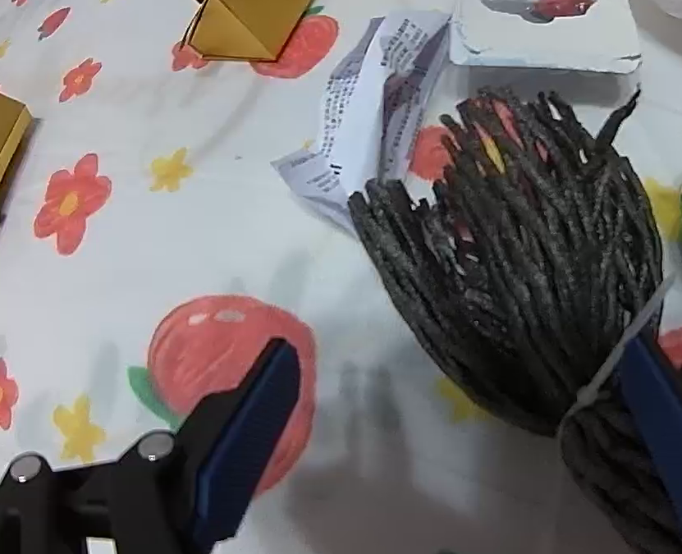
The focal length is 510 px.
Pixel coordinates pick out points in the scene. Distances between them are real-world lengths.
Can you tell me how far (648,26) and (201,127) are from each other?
0.735 ft

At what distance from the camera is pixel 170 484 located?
0.081 meters

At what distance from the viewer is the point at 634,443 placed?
0.103m

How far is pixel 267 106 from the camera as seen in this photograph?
0.221 meters

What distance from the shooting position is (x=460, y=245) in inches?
5.22

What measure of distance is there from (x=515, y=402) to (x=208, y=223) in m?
0.140

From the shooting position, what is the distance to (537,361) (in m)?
0.122

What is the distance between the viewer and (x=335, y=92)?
201 millimetres

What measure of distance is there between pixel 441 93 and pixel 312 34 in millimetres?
79

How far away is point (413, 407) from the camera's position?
0.529ft

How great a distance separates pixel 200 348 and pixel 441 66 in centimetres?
14.8

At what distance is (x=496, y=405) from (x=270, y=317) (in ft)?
0.291

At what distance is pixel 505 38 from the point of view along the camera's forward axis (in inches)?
6.71

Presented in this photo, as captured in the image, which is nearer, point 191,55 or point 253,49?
point 253,49

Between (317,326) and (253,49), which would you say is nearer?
(317,326)

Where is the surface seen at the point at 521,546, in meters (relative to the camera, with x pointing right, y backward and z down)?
(0.051, -0.137, 0.088)

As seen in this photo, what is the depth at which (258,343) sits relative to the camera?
0.182m

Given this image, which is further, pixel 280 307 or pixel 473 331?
pixel 280 307

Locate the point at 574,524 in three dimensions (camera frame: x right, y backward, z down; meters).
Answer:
(0.068, -0.134, 0.082)

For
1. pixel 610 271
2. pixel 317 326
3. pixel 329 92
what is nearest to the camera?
pixel 610 271

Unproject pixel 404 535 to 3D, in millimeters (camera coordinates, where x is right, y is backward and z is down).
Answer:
(16, -148, 84)

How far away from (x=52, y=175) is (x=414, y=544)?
9.87 inches

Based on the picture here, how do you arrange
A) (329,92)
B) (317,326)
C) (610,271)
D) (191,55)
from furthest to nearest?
1. (191,55)
2. (329,92)
3. (317,326)
4. (610,271)
